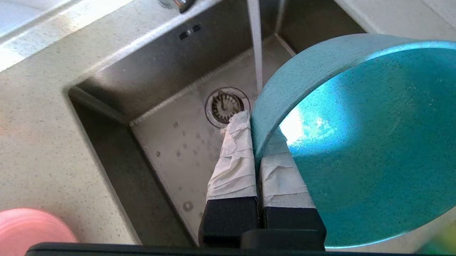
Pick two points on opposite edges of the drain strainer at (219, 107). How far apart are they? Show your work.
Actual size ≈ 11.2 cm
Edge pixels: (206, 116), (244, 93)
Size in pixels = √((244 − 206)² + (116 − 93)²) = 44 px
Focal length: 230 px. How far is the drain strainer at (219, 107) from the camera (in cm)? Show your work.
Depth = focal length × actual size ÷ size in pixels = 230 × 11.2 ÷ 44 = 58.5 cm
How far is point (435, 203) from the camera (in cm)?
11.9
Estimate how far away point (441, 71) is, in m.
0.105
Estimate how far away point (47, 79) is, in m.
0.401
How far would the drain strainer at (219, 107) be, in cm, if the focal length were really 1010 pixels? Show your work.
Depth = focal length × actual size ÷ size in pixels = 1010 × 11.2 ÷ 44 = 257.1 cm
